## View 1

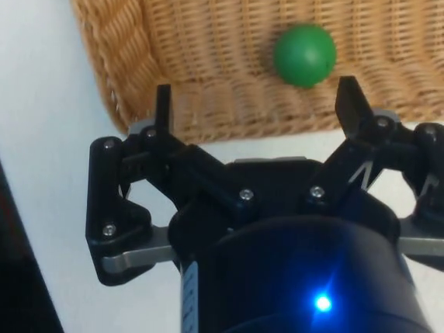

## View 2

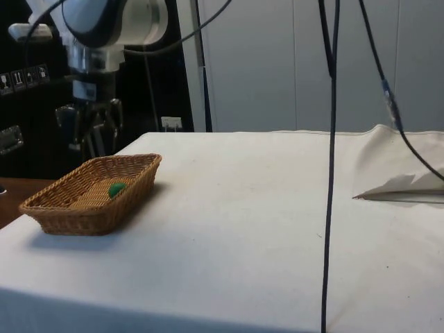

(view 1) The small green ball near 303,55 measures 46 millimetres across.
